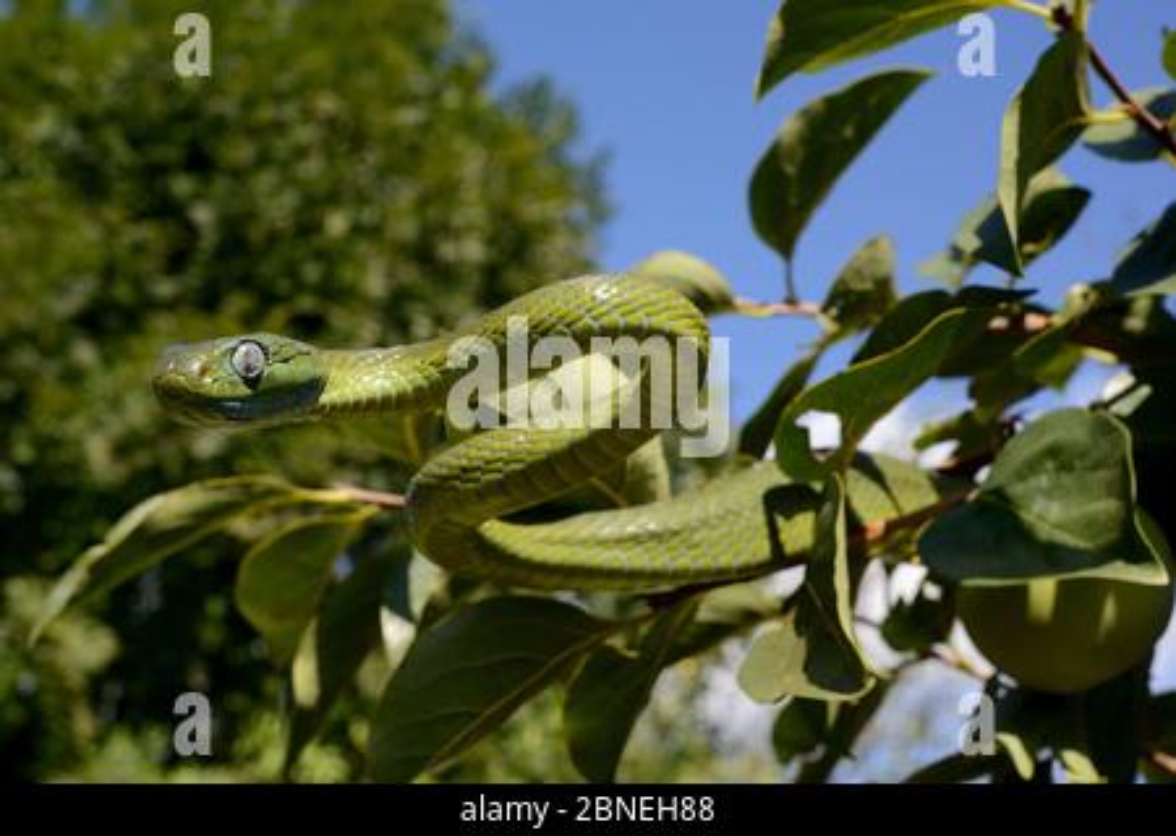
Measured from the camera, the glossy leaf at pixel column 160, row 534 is 49 cm away.
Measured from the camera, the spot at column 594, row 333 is 40 cm away.
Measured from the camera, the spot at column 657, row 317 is 39 cm away.
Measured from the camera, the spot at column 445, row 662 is 44 cm away.
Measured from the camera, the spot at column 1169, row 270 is 42 cm away.
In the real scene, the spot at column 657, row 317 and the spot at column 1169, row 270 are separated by 10 cm, point to point.
